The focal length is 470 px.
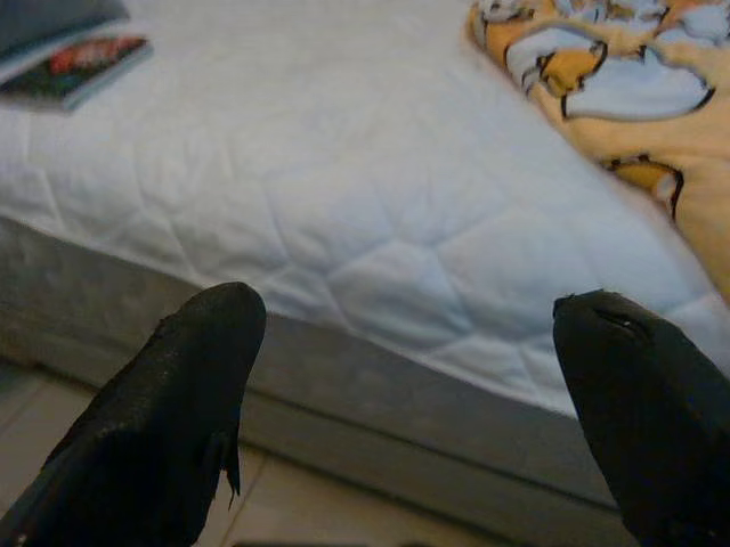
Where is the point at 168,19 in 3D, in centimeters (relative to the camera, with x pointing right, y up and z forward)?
(-33.9, 43.5, 77.7)

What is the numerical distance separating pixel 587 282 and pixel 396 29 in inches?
19.71

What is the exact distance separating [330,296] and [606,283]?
0.757 ft

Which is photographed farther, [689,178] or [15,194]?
[15,194]

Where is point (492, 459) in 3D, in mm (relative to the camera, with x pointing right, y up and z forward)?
(138, -205, 513)

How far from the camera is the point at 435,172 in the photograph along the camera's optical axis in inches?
17.11

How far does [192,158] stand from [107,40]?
0.371m

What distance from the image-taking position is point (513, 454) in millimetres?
485

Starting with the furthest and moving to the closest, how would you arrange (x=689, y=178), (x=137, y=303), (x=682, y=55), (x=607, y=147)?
1. (x=137, y=303)
2. (x=682, y=55)
3. (x=607, y=147)
4. (x=689, y=178)

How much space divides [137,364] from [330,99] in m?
0.521

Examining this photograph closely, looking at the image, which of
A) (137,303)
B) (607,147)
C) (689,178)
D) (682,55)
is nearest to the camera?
(689,178)

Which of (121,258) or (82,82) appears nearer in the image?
(121,258)

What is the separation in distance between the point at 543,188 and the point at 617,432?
363 mm

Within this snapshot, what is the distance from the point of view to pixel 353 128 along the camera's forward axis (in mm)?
494

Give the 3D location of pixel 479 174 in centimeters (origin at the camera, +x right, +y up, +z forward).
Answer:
(10.3, 9.3, 42.6)

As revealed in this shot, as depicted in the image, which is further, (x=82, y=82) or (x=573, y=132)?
(x=82, y=82)

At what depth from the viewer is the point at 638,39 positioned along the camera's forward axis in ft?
1.630

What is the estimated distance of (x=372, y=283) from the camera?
1.342ft

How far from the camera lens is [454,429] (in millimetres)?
494

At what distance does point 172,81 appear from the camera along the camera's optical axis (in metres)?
0.604

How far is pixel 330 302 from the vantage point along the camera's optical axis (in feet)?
1.405

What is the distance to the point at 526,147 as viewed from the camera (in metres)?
0.441

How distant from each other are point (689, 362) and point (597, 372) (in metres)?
0.017
